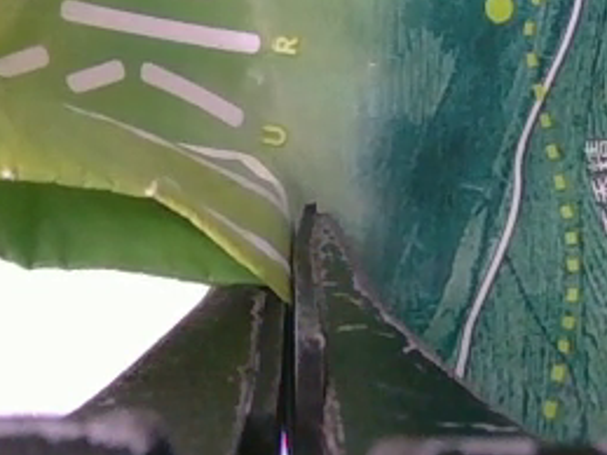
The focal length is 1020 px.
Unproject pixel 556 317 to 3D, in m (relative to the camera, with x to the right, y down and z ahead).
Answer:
(0.036, 0.013, 0.146)

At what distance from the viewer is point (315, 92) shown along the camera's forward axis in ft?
0.49

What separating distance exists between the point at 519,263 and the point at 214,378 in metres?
0.07

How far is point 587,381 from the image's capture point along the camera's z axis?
145 mm

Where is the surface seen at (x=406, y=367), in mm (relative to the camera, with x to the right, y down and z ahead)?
(9, 12, 92)

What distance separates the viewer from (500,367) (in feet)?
0.47

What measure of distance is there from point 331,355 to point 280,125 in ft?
0.20

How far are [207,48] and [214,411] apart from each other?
0.256 ft

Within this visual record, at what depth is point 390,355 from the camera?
95 mm

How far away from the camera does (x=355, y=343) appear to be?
97 millimetres

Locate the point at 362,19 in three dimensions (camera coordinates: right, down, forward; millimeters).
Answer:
(9, -31, 149)

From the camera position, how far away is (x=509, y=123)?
14.9 cm

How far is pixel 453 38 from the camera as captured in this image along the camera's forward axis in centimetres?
14.9

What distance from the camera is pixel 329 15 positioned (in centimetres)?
14.9

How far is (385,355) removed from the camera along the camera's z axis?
3.71 inches
